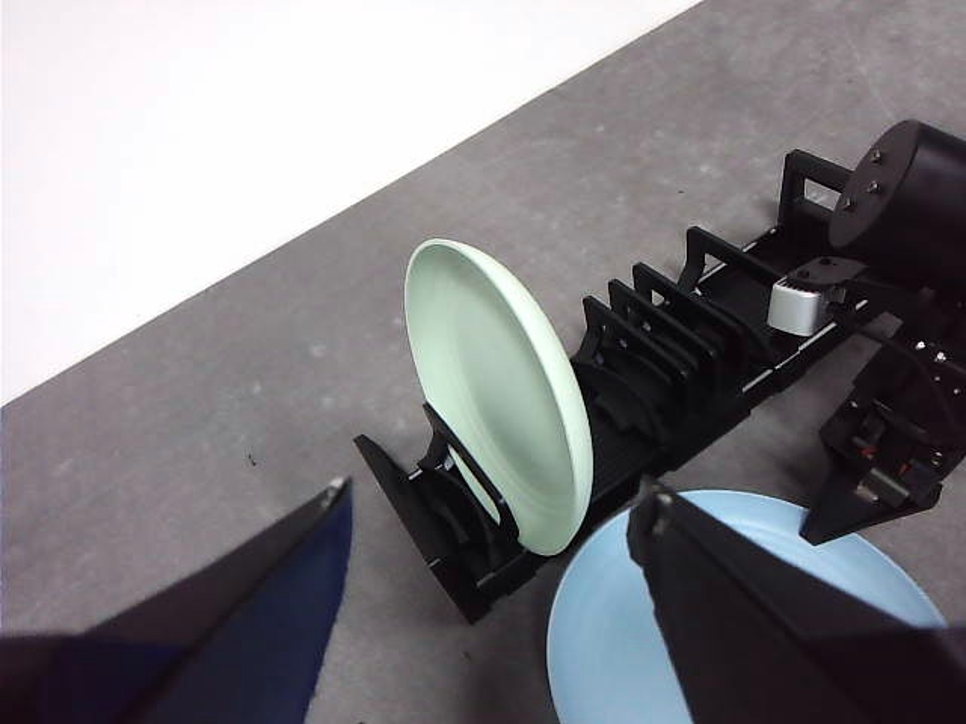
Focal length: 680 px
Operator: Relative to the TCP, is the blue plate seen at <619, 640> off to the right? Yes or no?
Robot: Yes
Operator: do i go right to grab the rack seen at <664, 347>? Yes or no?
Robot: Yes
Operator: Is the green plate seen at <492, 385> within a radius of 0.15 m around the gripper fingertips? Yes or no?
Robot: No
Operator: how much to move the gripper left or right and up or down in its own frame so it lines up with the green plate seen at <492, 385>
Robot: Move the gripper 0.001 m left and 0.100 m down.
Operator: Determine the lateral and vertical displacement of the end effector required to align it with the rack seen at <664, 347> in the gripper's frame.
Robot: To center the rack seen at <664, 347> on the tool axis, the gripper moves 0.112 m right and 0.076 m down.
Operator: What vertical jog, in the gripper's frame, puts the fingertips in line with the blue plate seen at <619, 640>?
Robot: Approximately 0.226 m down.
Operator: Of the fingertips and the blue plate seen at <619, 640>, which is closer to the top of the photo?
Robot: The fingertips are nearer the top of the photo than the blue plate seen at <619, 640>.
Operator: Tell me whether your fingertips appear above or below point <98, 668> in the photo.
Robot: In the photo, the fingertips are above point <98, 668>.
